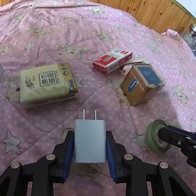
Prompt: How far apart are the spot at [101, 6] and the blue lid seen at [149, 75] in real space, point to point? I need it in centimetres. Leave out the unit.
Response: 38.7

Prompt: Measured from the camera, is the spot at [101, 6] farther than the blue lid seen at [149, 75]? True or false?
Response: true

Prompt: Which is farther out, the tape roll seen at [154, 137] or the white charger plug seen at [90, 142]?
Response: tape roll

